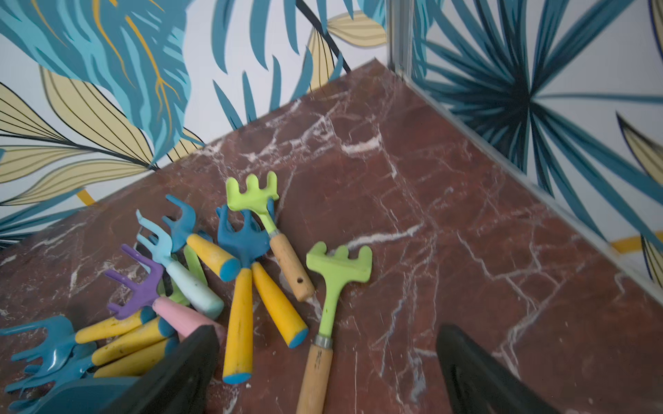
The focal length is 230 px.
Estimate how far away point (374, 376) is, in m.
0.225
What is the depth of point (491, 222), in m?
0.267
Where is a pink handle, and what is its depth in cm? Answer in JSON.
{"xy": [185, 319], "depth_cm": 25.6}
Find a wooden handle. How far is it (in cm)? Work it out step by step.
Position in the image: (300, 283)
Edge pixels: (275, 235), (308, 298)
Size in pixels = sqrt((308 - 275)^2 + (298 - 235)^2) = 71 px
Actual size ≈ 8.2 cm
Distance = focal length * actual size / size in pixels = 230 * 8.2 / 71 = 26.6 cm
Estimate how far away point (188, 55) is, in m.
0.372
